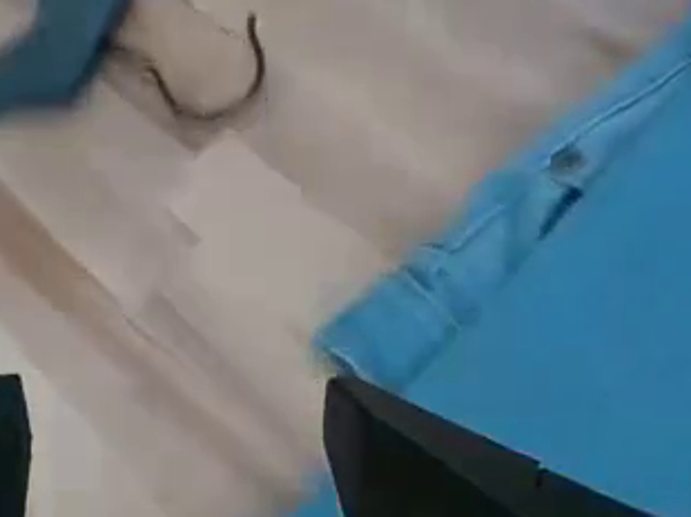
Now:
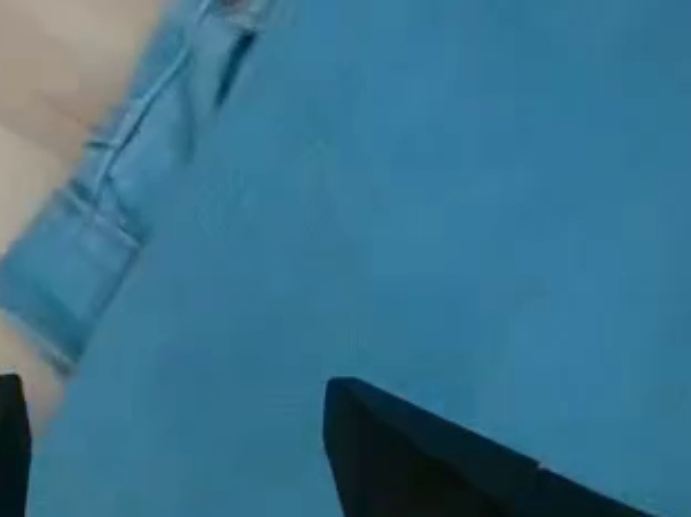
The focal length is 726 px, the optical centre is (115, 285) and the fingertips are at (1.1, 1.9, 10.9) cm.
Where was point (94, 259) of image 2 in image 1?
[419, 328]
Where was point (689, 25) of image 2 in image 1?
out of view
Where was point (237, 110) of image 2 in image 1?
[560, 241]
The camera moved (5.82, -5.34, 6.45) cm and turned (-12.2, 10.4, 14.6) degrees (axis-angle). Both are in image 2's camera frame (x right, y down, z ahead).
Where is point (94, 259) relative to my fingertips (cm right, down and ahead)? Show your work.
In image 1: (419, 328)
Lens distortion: small
Without the rotation = (419, 328) rotated by (12.2, -10.4, -14.6) degrees = (261, 116)
Parallax in x = 261 - 94 = 167 px
Pixels from centre = 261 - 115 = 146 px
Depth = (focal length * move right - pixels from centre * move ahead) / parallax = (726 * 5.82 - 146 * 6.45) / 167 = (4225.32 - 941.7) / 167 = 3283.62 / 167 = 19.7 cm
Right of the camera = (x - centre x) * depth / focal length = (94 - 115) * 19.7 / 726 = -0.6 cm
Down from the camera = (y - centre y) * depth / focal length = (259 - 285) * 19.7 / 726 = -0.7 cm
Offset = (right, down, depth) - fingertips = (-0.6, -0.7, 19.7) - (1.1, 1.9, 10.9) = (-1.7, -2.6, 8.8) cm
Is that point where the fingertips would close? no
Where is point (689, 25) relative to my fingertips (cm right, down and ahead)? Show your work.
In image 1: out of view, so can't triangulate
Depth by eye: about 15.5 cm
Right of the camera: about 12.5 cm
Down from the camera: about -5.6 cm
Offset = (right, down, depth) - fingertips = (12.5, -5.6, 15.5) - (1.1, 1.9, 10.9) = (11.4, -7.5, 4.6) cm
Is that point where the fingertips would close? no
